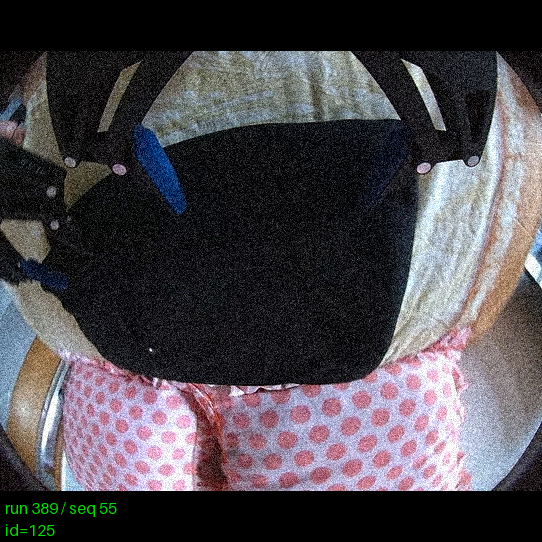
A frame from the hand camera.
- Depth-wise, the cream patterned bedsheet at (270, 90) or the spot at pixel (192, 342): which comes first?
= cream patterned bedsheet at (270, 90)
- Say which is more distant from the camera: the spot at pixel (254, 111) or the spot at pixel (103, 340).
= spot at pixel (103, 340)
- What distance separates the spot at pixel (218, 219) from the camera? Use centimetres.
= 11.2
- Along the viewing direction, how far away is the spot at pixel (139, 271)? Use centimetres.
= 12.3
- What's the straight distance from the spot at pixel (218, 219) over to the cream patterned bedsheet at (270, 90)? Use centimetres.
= 8.1
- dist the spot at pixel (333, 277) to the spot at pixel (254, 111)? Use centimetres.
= 11.3
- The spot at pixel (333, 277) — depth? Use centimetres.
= 13.2
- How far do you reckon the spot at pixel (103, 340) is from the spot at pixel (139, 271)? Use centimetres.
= 12.6
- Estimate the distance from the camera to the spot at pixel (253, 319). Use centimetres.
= 15.0
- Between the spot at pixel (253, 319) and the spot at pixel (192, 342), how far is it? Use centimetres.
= 6.0
